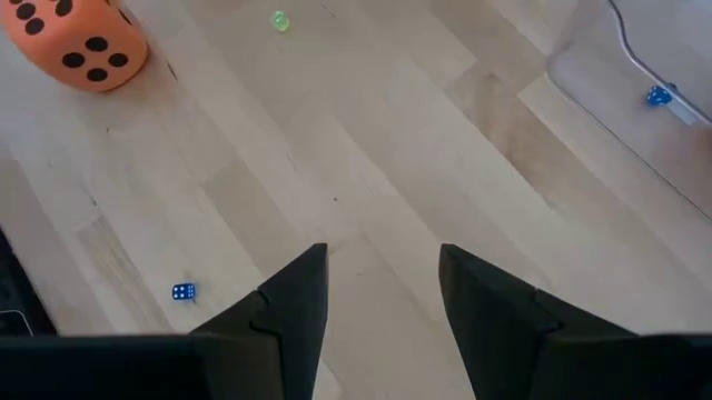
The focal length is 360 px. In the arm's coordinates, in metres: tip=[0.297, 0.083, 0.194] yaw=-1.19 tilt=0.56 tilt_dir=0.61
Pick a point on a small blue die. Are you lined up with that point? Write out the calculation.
Small blue die: at (184, 289)
Spot straight below the gripper: (398, 267)
Gap right in the image ≈ -0.192 m
Gap up in the image ≈ -0.021 m
Image right, in the arm's axes = (cos(yaw), sin(yaw)) = (cos(-1.19), sin(-1.19)) = (0.372, -0.928)
Image up, in the arm's axes = (-sin(yaw), cos(yaw)) = (0.928, 0.372)
Move = gap right × image right + gap up × image up = -0.192 × (0.372, -0.928) + (-0.021) × (0.928, 0.372) = (-0.091, 0.170) m
Goal = tip + move = (0.297, 0.083) + (-0.091, 0.170) = (0.206, 0.253) m
Distance to move = √((-0.091)² + 0.170²) = 0.193 m
Lined up (within 0.02 m)? 0.193 ≥ 0.02, so no
